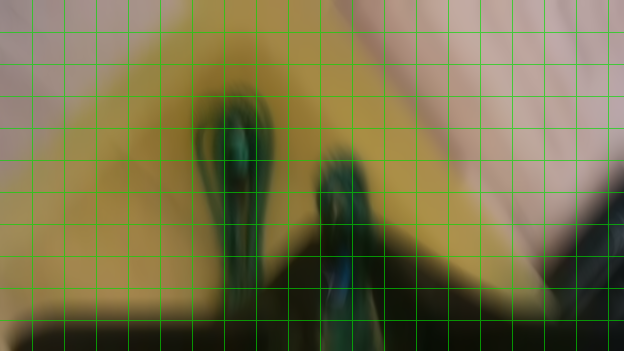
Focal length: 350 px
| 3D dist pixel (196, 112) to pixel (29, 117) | 6.9 cm |
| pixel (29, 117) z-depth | 15.0 cm |
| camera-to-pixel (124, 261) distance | 17.0 cm |
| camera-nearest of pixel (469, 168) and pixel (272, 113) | pixel (272, 113) |
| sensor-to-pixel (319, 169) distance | 19.3 cm |
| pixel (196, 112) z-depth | 17.0 cm |
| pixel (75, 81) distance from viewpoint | 15.3 cm |
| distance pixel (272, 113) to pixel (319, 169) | 4.0 cm |
